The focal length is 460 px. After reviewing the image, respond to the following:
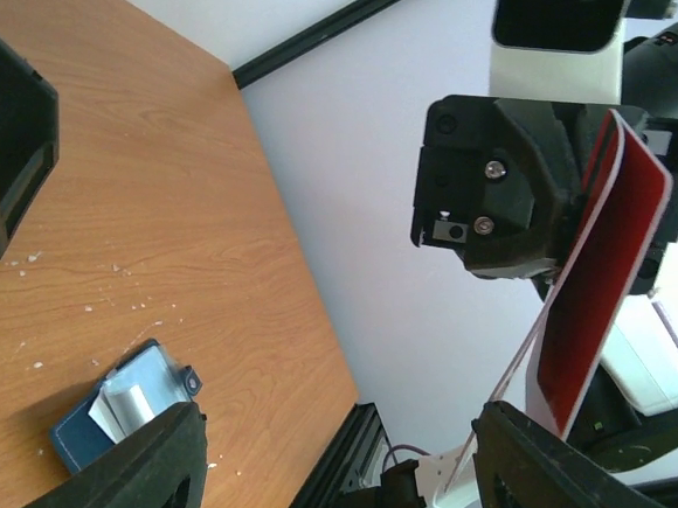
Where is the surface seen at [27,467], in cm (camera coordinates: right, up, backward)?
(-20.4, -14.0, -29.0)

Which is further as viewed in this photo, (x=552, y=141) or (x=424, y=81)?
(x=424, y=81)

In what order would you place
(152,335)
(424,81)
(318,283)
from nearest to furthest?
(152,335) < (424,81) < (318,283)

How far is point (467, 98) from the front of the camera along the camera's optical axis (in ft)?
0.581

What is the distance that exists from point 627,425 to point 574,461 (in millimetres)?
435

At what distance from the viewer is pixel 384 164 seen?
0.897 meters

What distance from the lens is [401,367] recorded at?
0.917m

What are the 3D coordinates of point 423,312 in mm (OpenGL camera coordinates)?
(166, -115, -897)

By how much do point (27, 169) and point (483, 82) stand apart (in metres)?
0.750

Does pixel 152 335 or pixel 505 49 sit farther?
pixel 152 335

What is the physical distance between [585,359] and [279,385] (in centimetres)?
57.7

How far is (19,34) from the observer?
1.405 ft

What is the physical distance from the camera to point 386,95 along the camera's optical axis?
2.910ft

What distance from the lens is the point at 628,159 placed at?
0.285 ft

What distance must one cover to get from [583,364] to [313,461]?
0.611 meters

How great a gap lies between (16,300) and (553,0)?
373 mm

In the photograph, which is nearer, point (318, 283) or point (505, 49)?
point (505, 49)

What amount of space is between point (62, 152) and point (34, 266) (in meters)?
0.129

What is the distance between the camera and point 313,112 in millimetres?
929

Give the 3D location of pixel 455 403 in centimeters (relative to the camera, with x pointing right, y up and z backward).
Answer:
(22.9, -29.5, -89.7)

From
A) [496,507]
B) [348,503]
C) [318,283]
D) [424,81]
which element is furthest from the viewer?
[318,283]

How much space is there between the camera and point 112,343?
393 millimetres

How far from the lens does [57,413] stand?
324mm
